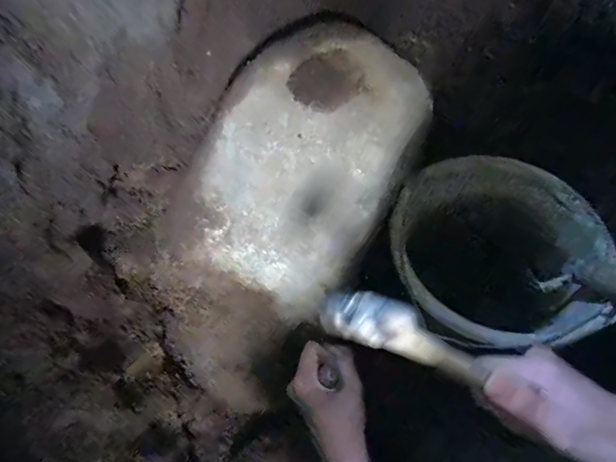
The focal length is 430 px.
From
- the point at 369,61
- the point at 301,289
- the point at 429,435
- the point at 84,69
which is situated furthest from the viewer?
the point at 429,435

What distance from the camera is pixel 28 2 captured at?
336mm

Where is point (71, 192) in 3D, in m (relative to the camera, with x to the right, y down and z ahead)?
(-0.218, -0.036, 0.393)

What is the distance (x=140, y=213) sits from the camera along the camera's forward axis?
1.669ft

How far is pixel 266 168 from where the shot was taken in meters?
0.443

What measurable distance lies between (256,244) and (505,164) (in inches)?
12.56

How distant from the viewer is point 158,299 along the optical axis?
515mm

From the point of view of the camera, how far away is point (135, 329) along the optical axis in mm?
475

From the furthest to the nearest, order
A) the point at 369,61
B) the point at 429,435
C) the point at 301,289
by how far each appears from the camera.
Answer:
1. the point at 429,435
2. the point at 301,289
3. the point at 369,61

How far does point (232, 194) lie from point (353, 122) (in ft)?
0.503

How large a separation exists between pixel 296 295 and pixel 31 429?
0.874 ft

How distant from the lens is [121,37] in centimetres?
38.7

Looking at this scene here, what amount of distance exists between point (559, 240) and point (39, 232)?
21.45 inches

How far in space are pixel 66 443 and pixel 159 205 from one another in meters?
0.259

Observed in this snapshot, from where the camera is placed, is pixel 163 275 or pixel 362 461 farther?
pixel 163 275

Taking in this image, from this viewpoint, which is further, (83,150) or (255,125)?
(255,125)

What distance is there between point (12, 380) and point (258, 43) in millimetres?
409

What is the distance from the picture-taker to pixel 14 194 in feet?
1.134

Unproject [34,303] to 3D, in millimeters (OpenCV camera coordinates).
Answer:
(-244, 64, 379)

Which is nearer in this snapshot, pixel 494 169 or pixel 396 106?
pixel 396 106

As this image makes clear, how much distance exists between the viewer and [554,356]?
321 millimetres

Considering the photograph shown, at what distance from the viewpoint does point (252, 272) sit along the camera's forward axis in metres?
0.481

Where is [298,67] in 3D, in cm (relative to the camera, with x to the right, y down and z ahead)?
(-1.0, -16.5, 43.3)
